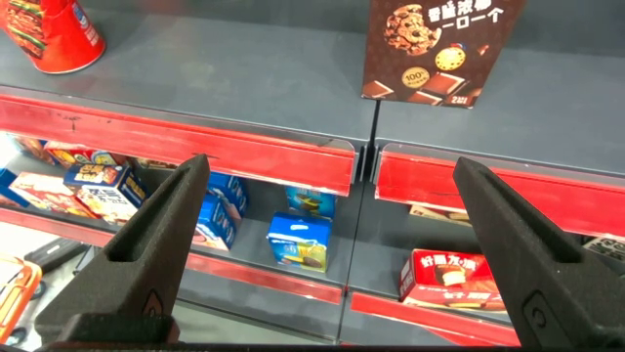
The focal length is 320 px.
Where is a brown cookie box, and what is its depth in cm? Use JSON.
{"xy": [440, 49], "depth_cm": 22.0}
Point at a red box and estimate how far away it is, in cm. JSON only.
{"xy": [440, 279], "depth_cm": 48.8}
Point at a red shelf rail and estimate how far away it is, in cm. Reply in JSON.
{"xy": [244, 147], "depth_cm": 26.8}
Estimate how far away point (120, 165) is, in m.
0.59
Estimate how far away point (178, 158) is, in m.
0.29
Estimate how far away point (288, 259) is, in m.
0.59
